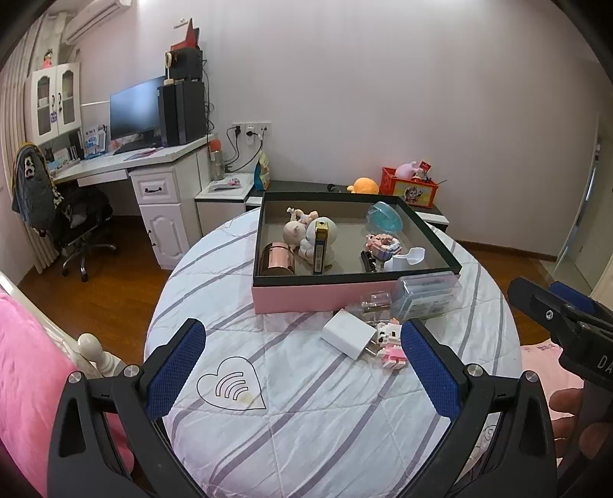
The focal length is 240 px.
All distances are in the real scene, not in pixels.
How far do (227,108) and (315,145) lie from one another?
2.027ft

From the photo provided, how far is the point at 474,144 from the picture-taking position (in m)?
1.21

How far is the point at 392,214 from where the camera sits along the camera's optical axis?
401 mm

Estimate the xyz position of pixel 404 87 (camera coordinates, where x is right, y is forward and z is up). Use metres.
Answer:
(0.637, 1.086, 1.009)

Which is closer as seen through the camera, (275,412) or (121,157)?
(275,412)

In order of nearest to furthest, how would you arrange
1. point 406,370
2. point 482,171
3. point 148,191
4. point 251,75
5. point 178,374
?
point 178,374, point 406,370, point 148,191, point 251,75, point 482,171

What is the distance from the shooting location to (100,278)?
119.9cm

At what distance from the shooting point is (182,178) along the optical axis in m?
1.04

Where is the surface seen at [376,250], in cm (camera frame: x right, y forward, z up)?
(11.9, 36.2, 0.2)

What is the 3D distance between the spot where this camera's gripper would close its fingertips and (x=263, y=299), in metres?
0.14

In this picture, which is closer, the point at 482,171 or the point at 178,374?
the point at 178,374

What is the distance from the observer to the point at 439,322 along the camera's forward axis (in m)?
0.27

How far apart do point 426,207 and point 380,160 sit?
42.1 cm

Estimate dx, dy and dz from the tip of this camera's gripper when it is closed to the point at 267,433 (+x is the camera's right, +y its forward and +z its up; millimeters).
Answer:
(-29, 30, -124)

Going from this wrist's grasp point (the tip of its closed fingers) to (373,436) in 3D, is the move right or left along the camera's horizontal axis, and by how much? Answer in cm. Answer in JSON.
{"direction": "right", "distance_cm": 6.6}

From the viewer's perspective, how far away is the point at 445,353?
74 millimetres

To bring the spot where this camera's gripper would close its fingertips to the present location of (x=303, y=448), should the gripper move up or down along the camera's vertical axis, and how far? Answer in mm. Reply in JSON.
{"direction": "down", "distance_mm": 133}

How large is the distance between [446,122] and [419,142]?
0.863ft

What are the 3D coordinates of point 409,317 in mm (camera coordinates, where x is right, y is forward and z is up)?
(135, 264, -82)

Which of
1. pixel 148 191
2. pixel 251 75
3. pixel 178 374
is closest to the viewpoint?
pixel 178 374

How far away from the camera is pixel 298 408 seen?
18.3cm

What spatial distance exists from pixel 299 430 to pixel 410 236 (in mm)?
370

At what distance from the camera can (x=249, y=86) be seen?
1.15 meters

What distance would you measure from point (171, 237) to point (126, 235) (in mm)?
883

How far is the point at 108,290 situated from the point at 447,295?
1.68m

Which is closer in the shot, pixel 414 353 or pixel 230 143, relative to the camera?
pixel 414 353

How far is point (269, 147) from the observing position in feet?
4.55
